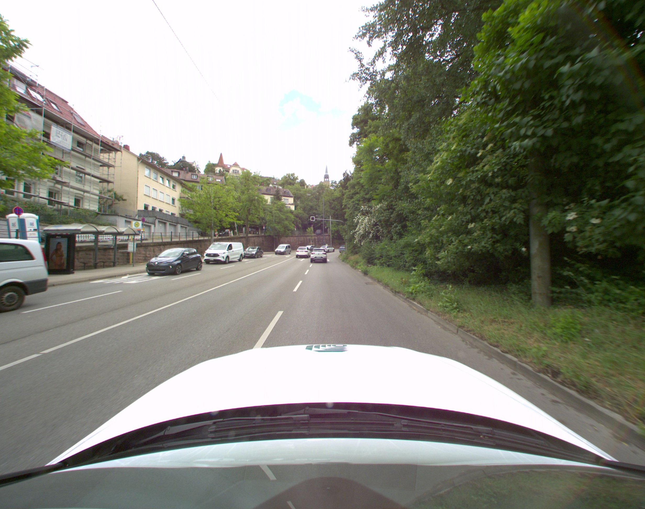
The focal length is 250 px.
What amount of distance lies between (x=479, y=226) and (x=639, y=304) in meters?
2.39

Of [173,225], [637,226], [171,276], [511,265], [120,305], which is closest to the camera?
[637,226]

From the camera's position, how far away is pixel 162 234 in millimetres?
38914

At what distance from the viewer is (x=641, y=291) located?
11.4 ft

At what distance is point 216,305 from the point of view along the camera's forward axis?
281 inches

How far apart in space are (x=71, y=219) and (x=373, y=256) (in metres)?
29.0

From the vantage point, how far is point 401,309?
6587 millimetres

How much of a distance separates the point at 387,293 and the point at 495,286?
3.31 m

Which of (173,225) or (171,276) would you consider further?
(173,225)

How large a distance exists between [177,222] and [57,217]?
62.0 ft

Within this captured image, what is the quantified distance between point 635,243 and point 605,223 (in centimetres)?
35

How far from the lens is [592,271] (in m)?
4.09

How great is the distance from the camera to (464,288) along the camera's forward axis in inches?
258

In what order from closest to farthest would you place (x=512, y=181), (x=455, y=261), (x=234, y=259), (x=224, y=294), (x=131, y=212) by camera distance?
(x=512, y=181), (x=455, y=261), (x=224, y=294), (x=234, y=259), (x=131, y=212)

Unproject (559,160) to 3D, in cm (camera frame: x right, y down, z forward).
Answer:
(345, -136, 366)

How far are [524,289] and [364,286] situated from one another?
19.7ft

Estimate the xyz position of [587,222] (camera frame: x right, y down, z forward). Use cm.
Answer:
(374, -45, 357)

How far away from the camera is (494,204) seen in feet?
15.7

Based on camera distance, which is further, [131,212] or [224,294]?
[131,212]

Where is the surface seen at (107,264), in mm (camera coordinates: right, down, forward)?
(-15402, 678, 18169)

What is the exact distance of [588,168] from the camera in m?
3.85

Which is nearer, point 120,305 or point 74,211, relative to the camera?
point 120,305

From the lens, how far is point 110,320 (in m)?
5.80
